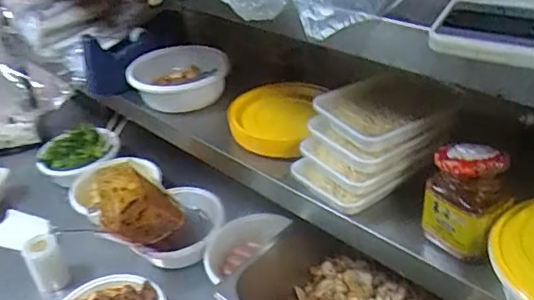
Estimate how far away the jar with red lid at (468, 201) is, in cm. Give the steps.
Edges: (468, 143), (468, 260)
Real span ≈ 12.0 cm
Span in the image = 260 - 143 = 117 px
Focal length ≈ 520 px
Distance from the camera = focal length · real span / span in the image = 520 · 12.0 / 117 = 53.3 cm
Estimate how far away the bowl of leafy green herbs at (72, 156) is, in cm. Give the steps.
Edges: (43, 174), (109, 130)
Real span ≈ 16.9 cm
Span in the image = √((109 - 43)² + (174 - 130)²) = 79 px
Distance from the camera = focal length · real span / span in the image = 520 · 16.9 / 79 = 111.2 cm
